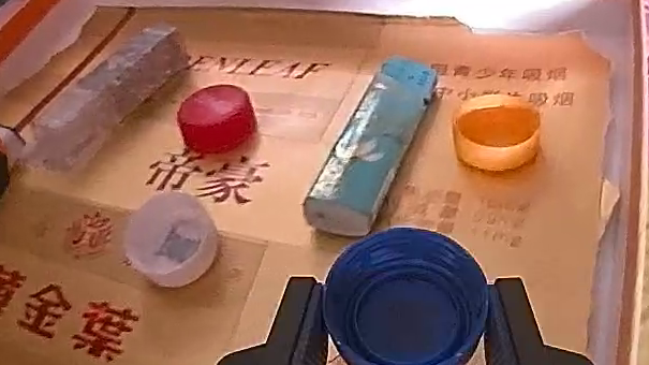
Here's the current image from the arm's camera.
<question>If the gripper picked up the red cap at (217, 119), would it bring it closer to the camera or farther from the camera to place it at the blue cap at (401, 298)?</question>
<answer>closer</answer>
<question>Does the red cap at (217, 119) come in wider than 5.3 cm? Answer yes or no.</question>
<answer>No.</answer>
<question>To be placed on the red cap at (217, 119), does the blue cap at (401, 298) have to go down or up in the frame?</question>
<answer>up</answer>
